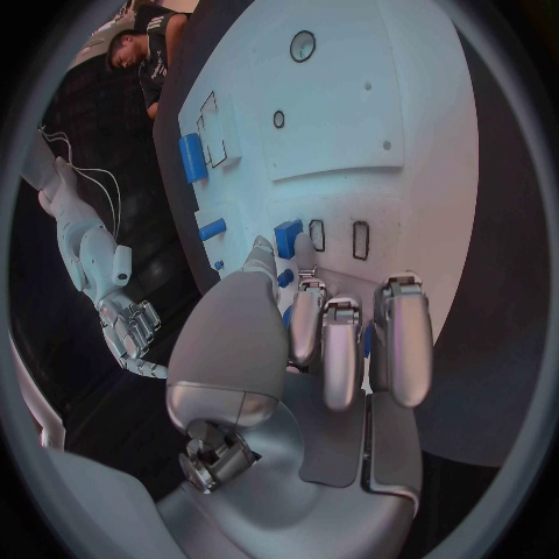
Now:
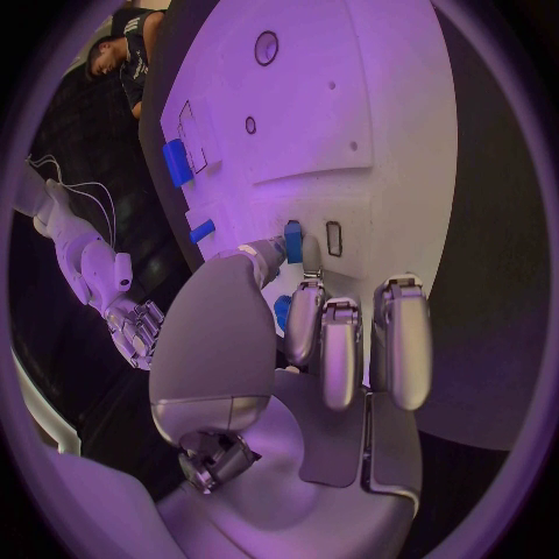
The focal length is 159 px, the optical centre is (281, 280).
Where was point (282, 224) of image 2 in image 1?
[303, 224]
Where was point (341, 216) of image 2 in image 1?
[370, 216]
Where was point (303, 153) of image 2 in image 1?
[334, 149]
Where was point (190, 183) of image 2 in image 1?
[203, 181]
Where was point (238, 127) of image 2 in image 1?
[264, 121]
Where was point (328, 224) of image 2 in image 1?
[356, 224]
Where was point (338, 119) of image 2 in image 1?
[371, 118]
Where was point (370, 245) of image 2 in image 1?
[397, 249]
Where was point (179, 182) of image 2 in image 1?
[193, 177]
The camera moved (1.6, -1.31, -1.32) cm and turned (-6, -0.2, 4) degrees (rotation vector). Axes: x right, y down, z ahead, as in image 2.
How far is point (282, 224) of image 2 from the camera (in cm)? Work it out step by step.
In image 1: (303, 224)
Lens distortion: too large to triangulate
Depth by eye: about 14.5 cm
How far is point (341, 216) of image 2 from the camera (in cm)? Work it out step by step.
In image 1: (370, 216)
Lens distortion: too large to triangulate
Depth by eye: about 10.7 cm
